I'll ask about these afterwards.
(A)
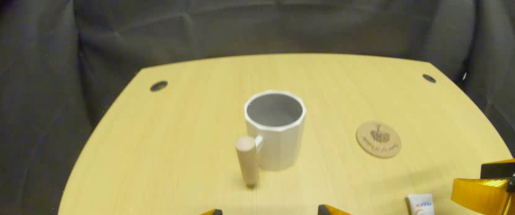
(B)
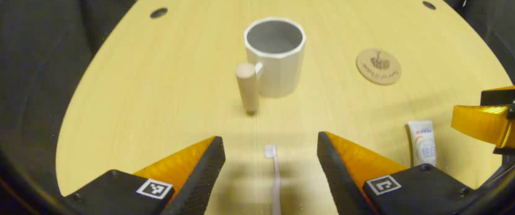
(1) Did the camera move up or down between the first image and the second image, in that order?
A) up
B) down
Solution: B)
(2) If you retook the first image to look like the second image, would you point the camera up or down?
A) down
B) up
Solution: A)
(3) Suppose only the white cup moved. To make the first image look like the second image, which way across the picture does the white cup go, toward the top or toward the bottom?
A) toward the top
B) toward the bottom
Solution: A)
